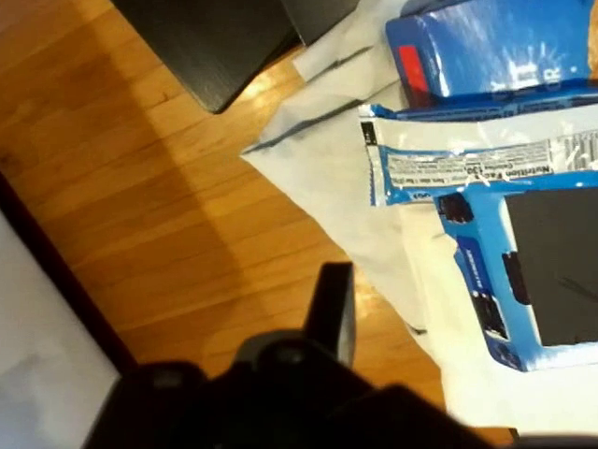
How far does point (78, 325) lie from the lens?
5.708ft

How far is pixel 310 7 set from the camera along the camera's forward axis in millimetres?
385

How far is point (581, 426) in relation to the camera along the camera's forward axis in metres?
0.404

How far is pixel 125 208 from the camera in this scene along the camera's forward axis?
1.587 meters

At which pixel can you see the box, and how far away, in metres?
[503,48], 0.287 metres

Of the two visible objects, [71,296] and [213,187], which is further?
[71,296]

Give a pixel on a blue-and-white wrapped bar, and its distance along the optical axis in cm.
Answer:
(521, 144), 28.8 cm

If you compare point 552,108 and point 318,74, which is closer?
point 552,108

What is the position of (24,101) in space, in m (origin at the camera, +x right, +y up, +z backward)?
(-0.559, 0.258, -1.534)

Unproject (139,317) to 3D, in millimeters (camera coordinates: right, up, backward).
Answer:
(-376, -224, -1757)

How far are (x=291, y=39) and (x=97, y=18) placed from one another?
0.719m

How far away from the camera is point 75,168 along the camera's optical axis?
5.203 feet

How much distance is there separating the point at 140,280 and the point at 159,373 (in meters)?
1.618

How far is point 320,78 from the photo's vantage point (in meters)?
0.369

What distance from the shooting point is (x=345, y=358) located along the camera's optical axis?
13.6cm

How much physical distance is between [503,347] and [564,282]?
0.058 meters

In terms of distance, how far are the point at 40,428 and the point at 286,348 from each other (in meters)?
1.601

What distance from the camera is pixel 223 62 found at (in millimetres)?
769

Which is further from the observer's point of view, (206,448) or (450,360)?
(450,360)
